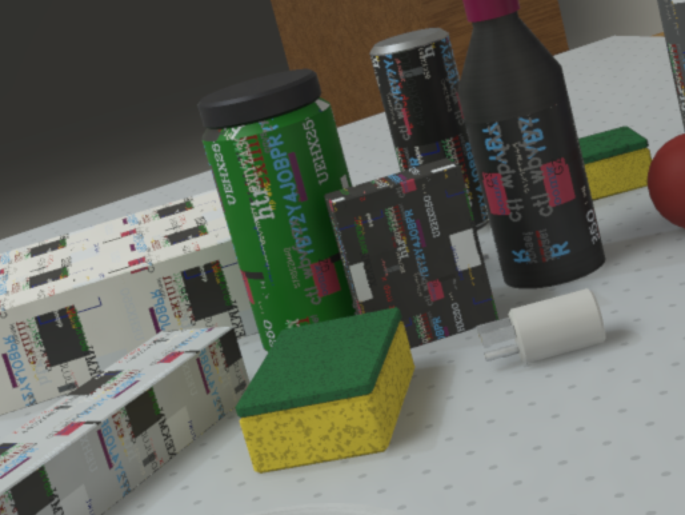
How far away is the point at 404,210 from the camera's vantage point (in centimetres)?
74.3

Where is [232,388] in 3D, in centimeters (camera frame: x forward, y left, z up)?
(74.6, 5.7, -6.8)

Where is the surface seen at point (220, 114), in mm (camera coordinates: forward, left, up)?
(755, 64, 76)

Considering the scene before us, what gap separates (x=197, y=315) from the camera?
0.849m

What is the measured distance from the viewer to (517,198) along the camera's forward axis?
787mm

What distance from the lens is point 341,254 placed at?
0.762 m

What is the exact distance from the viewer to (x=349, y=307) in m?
0.780

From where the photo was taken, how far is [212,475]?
0.669 m

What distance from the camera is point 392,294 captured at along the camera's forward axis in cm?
75.2

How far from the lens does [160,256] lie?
84.7cm
